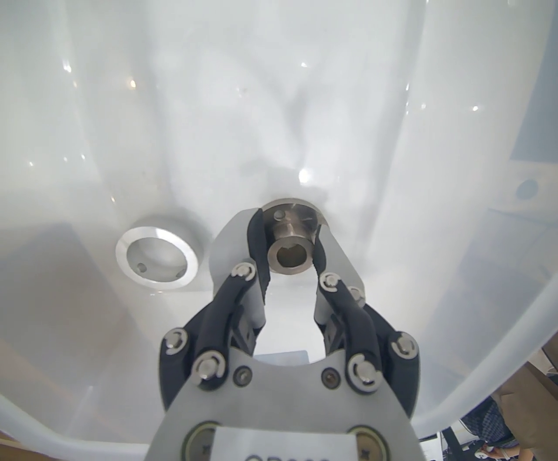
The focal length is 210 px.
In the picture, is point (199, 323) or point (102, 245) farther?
point (102, 245)

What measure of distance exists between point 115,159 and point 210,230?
0.067 metres

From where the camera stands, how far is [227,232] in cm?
11.2

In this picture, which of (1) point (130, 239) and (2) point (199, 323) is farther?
(1) point (130, 239)

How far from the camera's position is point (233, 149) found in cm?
11.7

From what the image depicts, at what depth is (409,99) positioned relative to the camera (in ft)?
0.369

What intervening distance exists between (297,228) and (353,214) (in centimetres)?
4.4

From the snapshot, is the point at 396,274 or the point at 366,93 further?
the point at 396,274

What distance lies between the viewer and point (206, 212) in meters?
0.134

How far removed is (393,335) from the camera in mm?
73

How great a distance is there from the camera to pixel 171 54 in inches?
3.67

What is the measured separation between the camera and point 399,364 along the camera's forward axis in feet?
0.216

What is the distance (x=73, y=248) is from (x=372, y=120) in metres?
0.201

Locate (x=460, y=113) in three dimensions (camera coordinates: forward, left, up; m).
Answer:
(0.117, -0.111, 0.071)

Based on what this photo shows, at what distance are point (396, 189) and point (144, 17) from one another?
0.541ft

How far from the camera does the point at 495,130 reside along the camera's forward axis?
0.123 meters

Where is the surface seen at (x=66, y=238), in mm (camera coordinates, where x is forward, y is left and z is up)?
(124, 133, -4)

